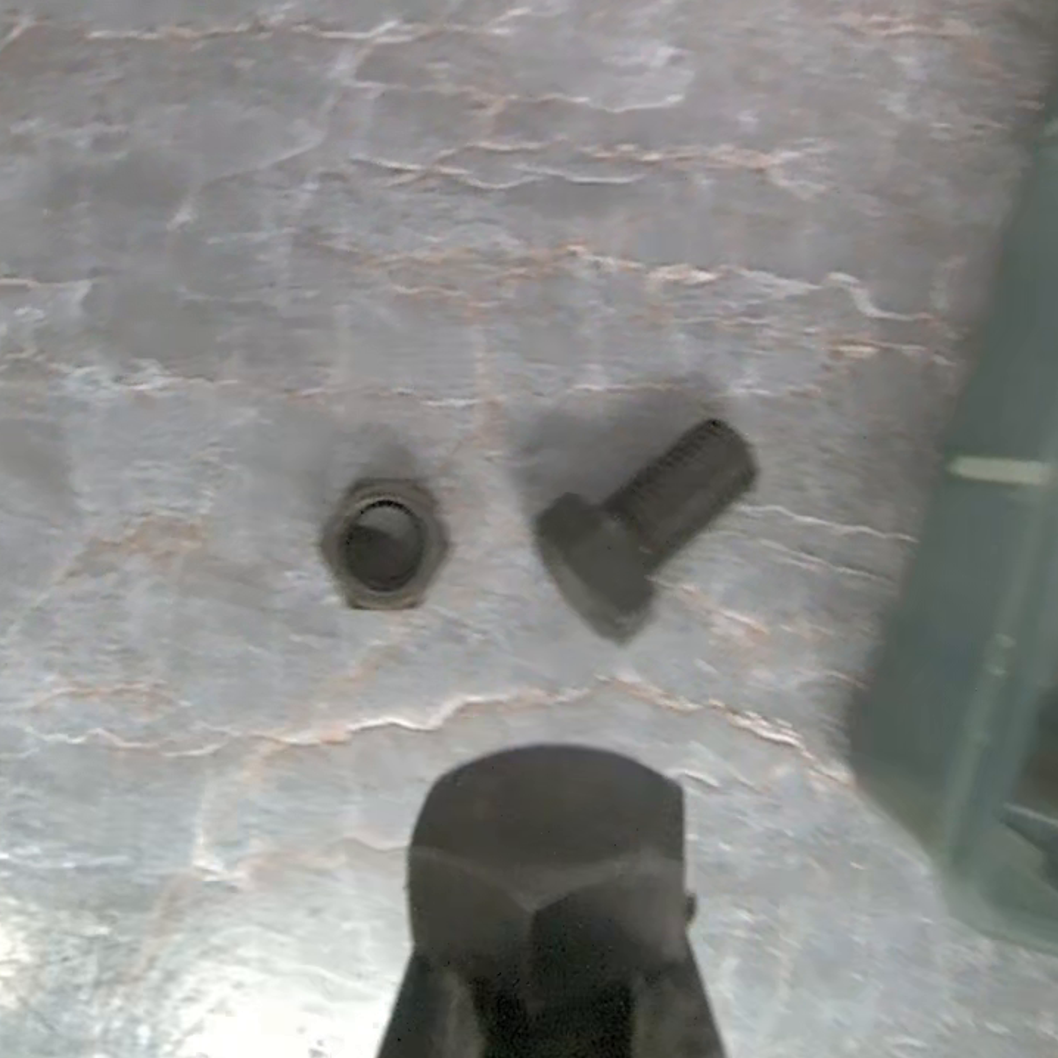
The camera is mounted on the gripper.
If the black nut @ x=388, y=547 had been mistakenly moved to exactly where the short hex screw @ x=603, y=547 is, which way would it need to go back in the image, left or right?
left
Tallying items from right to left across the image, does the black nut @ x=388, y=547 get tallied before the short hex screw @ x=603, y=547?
no
